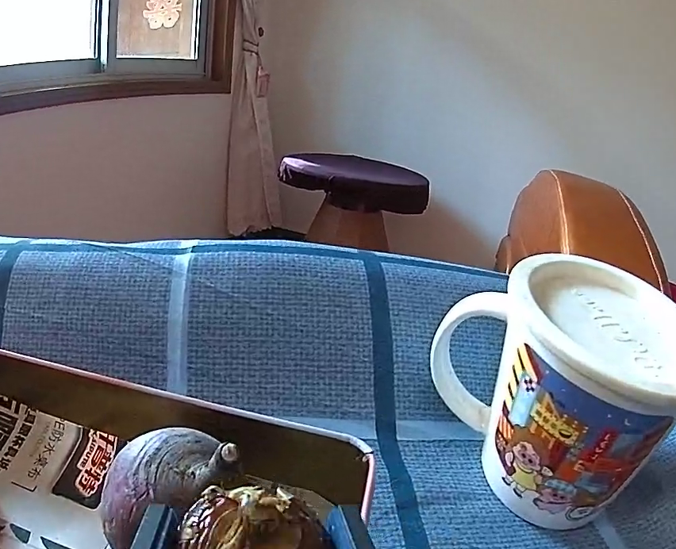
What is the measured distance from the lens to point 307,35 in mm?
2234

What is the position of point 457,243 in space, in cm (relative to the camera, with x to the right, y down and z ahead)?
(58.8, -17.1, 236.5)

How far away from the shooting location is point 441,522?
0.612ft

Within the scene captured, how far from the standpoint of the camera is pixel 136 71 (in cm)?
165.1

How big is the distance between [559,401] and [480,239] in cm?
225.2

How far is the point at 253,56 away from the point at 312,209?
0.81 meters

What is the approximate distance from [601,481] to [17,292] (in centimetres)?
29.9

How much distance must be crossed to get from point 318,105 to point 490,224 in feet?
3.26

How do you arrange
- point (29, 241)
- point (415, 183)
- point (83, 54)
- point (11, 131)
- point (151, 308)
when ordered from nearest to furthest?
point (151, 308), point (29, 241), point (11, 131), point (83, 54), point (415, 183)

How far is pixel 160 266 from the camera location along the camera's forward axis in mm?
249

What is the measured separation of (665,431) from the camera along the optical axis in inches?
5.99

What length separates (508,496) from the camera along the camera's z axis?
0.20 meters

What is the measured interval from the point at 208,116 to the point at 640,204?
1991 millimetres

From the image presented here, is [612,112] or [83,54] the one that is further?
[612,112]

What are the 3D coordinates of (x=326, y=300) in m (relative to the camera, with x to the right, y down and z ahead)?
(-0.006, 0.013, 0.254)

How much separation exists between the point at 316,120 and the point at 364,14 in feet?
2.00

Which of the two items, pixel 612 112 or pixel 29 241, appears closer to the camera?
pixel 29 241

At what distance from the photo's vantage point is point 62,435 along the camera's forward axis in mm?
178

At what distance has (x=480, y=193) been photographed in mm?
2250

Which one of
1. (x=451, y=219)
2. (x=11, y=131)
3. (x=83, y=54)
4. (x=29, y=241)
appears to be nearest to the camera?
(x=29, y=241)

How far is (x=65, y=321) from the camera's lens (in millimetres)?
224

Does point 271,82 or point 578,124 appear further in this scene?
point 271,82

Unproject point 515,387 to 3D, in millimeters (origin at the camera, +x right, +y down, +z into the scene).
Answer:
(73, 42, 185)
